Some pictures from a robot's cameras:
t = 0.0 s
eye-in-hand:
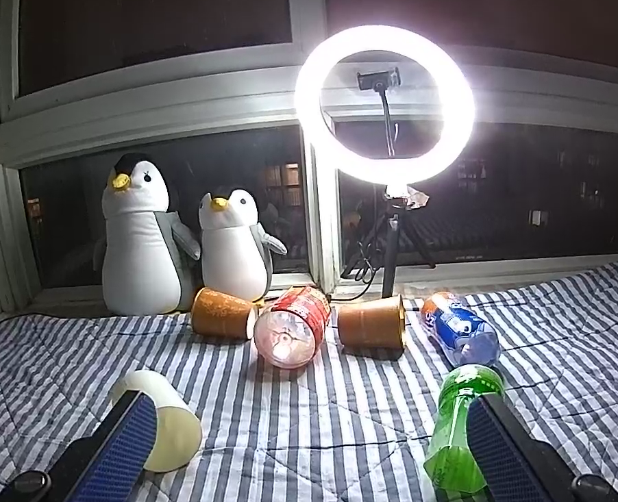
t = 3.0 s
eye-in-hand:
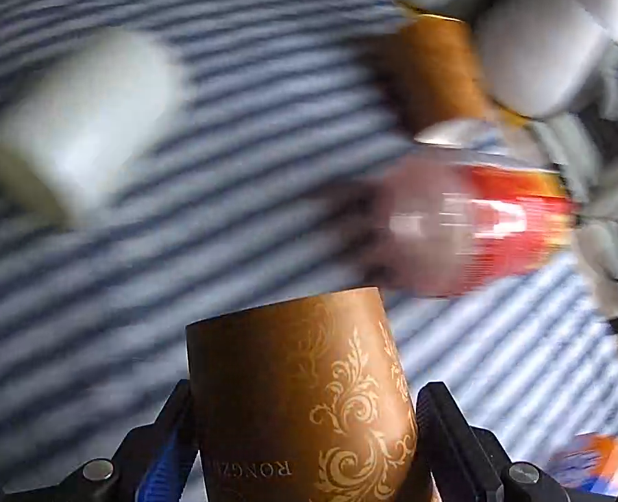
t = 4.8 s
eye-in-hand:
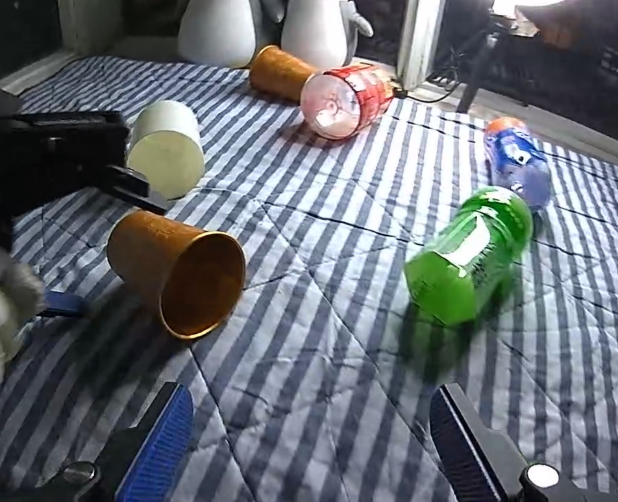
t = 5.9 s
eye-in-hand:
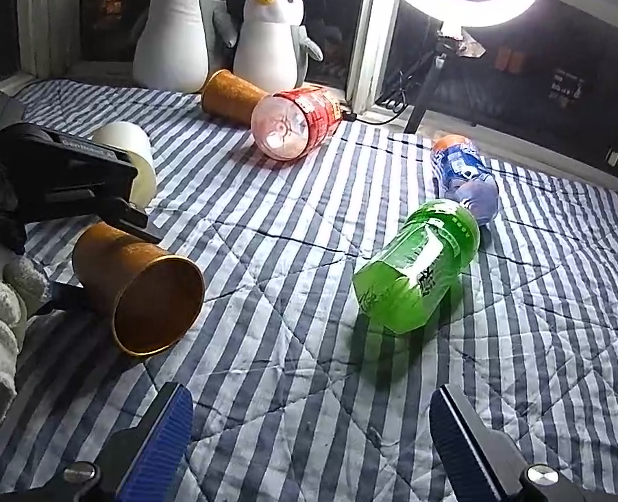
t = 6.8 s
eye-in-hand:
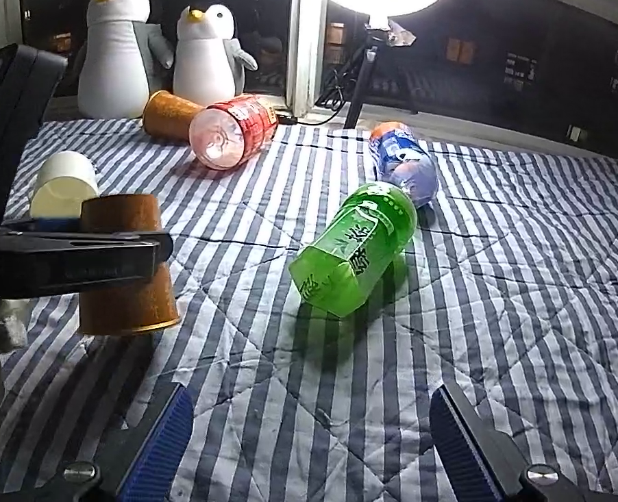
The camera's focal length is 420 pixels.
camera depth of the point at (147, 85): 26.8 in.
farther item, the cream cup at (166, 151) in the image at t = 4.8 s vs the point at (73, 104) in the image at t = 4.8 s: The point at (73, 104) in the image at t = 4.8 s.
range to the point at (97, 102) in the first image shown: 27.6 in.
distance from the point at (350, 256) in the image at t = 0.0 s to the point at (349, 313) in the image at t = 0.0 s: 10.6 in.
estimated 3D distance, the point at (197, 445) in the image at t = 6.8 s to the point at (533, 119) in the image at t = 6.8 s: 32.8 in.
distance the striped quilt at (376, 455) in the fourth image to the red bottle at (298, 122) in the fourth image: 14.9 in.
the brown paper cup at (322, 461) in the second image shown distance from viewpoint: 3.2 in.
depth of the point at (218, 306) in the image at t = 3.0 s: 8.9 in.
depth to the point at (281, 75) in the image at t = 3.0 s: 11.7 in.
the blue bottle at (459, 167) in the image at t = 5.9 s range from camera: 17.4 in.
